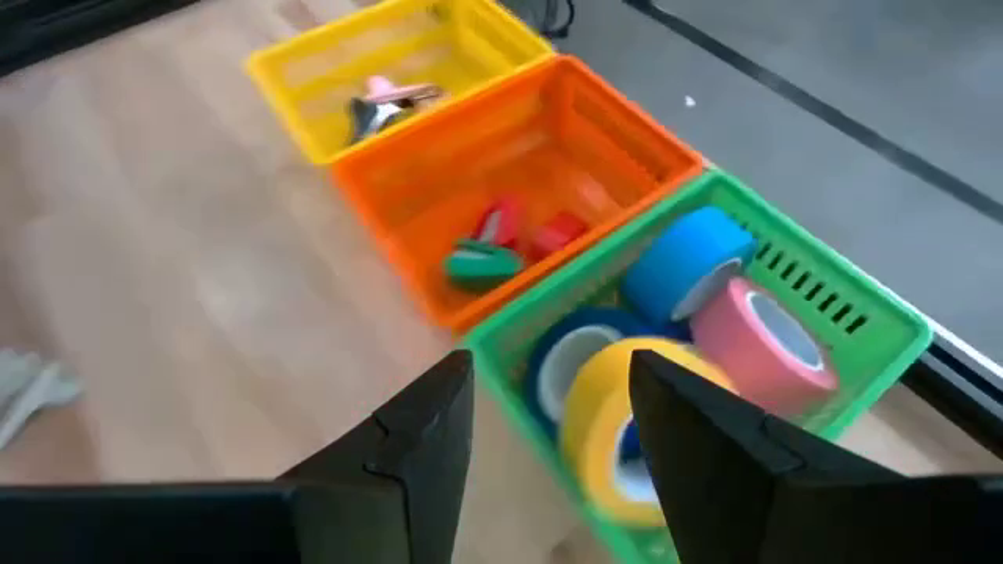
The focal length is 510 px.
Operator: Toward the blue roll at <687, 257>: must the yellow basket at <314, 79> shift left or right in the frame?
Robot: Right.
Operator: In the wrist camera image, does the orange basket at <618, 133> need to be moved right or left to be at the yellow basket at <314, 79>?
Robot: Left.
Operator: Is the blue roll at <687, 257> too wide for a parallel gripper with a 1.9 centimeters stroke?
Robot: Yes.
Operator: Which side of the image would the pink roll at <759, 348> move toward on its way to the yellow basket at <314, 79>, the left or the right?
Robot: Left.
Operator: Which direction, right or left, would a robot push the orange basket at <618, 133> to get it to the green basket at <854, 320>?
Robot: Right.
Operator: To get to the yellow roll at <604, 415>, must the green basket at <854, 320> move right or left in the picture?
Robot: Left.
